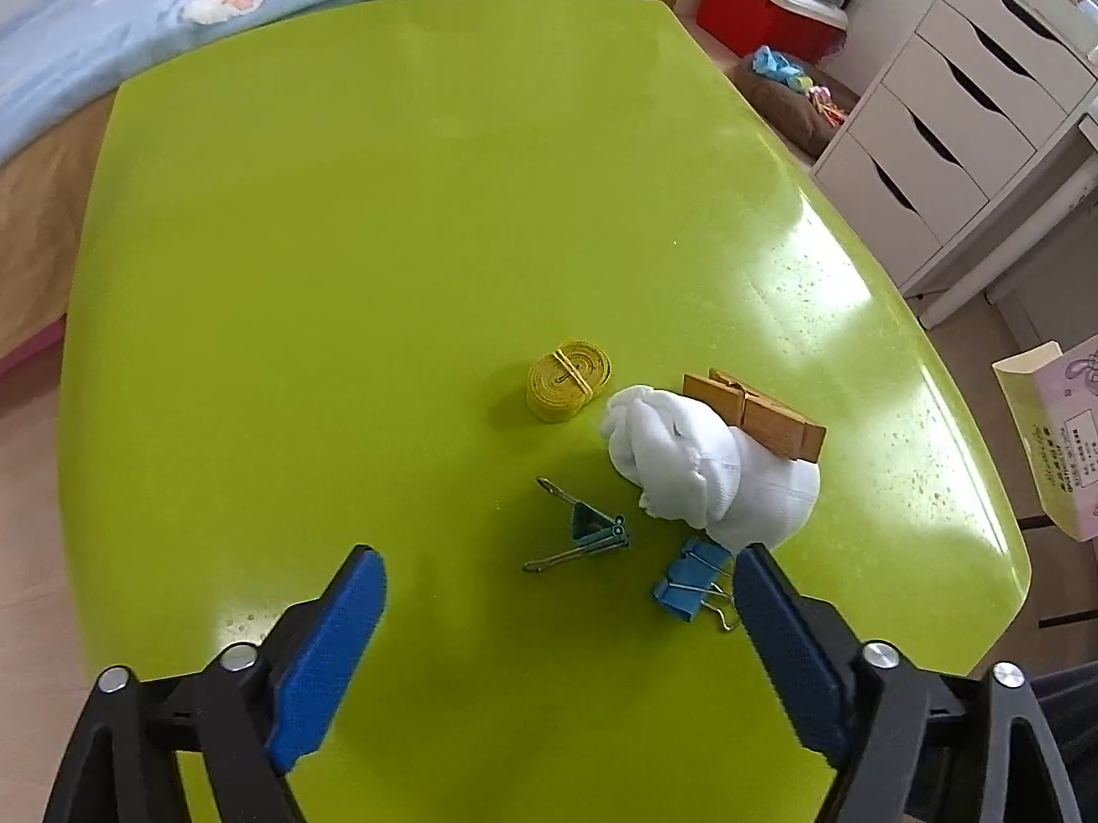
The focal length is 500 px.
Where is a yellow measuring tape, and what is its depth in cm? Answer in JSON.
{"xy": [565, 378], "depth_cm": 16.2}
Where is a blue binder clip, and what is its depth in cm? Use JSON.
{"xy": [683, 593], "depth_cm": 15.0}
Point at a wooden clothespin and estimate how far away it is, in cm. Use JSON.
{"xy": [768, 422], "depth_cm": 14.0}
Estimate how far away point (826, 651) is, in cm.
7.1
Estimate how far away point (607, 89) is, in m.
0.265
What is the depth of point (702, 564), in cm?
15.4
